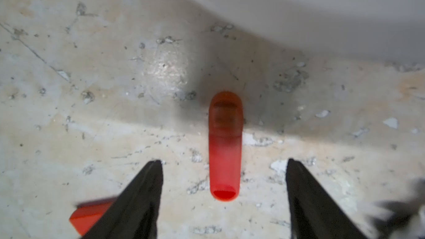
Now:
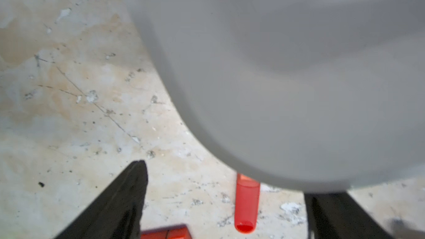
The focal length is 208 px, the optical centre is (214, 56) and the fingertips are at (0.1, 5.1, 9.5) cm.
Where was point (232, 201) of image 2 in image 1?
[205, 159]
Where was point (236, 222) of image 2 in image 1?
[212, 187]
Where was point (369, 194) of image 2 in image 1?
[392, 146]
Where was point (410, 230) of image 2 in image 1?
out of view
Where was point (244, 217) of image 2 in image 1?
[223, 180]
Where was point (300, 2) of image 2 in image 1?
out of view
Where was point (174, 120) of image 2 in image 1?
[114, 42]
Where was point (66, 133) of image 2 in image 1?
out of view
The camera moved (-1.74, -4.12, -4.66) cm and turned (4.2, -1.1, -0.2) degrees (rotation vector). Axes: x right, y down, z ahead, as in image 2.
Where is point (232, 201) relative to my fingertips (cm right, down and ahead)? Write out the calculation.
In image 1: (205, 159)
Lens distortion: small
Corrected for the turn = (205, 159) rotated by (-4.2, 1.1, 0.2) degrees = (208, 179)
Shift in x = 208 − 232 = -24 px
Pixels from centre = 208 − 214 = -6 px
Depth = (focal length × move right − pixels from centre × move ahead) ÷ shift = (208 × (-1.74) − (-6) × (-4.66)) ÷ (-24) = (-361.92 − 27.96) ÷ (-24) = -389.88 ÷ (-24) = 16.2 cm
Right of the camera ≈ 1.4 cm
Down from the camera ≈ 10.5 cm
Offset = (right, down, depth) − fingertips = (1.4, 10.5, 16.2) − (0.1, 5.1, 9.5) = (1.3, 5.4, 6.7) cm
Between the fingers? no
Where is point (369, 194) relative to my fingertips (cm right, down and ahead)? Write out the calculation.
In image 1: (392, 146)
Lens distortion: small
Corrected for the turn = (392, 146) rotated by (-4.2, 1.1, 0.2) degrees = (405, 167)
Shift in x = 405 − 369 = 36 px
Pixels from centre = 405 − 214 = 191 px
Depth = (focal length × move right − pixels from centre × move ahead) ÷ shift = (208 × (-1.74) − 191 × (-4.66)) ÷ 36 = (-361.92 − (-890.06)) ÷ 36 = 528.14 ÷ 36 = 14.7 cm
Right of the camera ≈ 11.0 cm
Down from the camera ≈ 9.2 cm
Offset = (right, down, depth) − fingertips = (11.0, 9.2, 14.7) − (0.1, 5.1, 9.5) = (10.9, 4.1, 5.2) cm
Between the fingers? no
